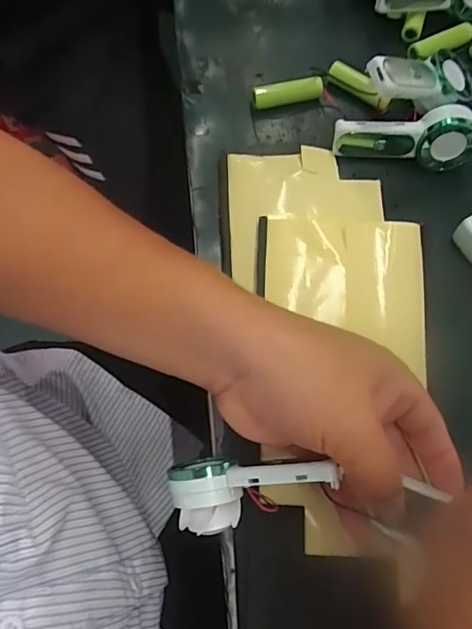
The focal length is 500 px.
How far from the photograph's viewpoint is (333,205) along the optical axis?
338 mm

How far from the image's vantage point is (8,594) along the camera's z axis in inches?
8.89

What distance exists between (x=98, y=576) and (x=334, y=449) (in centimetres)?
15.3

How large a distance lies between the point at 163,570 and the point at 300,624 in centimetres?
10.7

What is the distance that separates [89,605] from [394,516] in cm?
16.2

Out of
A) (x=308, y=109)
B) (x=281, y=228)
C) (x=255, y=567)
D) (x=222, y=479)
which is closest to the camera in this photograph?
(x=222, y=479)

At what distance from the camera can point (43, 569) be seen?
0.244 meters

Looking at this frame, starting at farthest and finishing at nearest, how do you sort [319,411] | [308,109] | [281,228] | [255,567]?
[308,109] → [281,228] → [255,567] → [319,411]

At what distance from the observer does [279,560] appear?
11.19 inches

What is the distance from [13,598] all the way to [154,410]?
207 mm

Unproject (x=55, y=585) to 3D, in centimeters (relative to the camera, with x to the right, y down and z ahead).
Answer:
(-9.0, 13.5, 24.5)

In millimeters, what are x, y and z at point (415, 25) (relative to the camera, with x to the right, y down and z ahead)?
(135, -218, 378)

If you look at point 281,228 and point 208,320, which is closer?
point 208,320

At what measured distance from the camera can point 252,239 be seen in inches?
12.83

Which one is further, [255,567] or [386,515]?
[255,567]

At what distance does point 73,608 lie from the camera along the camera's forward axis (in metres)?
0.247

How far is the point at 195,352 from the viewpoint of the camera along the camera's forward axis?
0.229m

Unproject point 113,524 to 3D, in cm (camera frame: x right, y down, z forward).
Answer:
(-7.2, 12.5, 29.3)

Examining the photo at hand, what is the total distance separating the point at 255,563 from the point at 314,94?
1.036 feet

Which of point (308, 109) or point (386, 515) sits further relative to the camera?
point (308, 109)

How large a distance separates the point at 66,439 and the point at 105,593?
0.287 feet

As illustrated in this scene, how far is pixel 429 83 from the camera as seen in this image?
0.323m

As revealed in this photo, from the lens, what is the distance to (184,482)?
252 mm
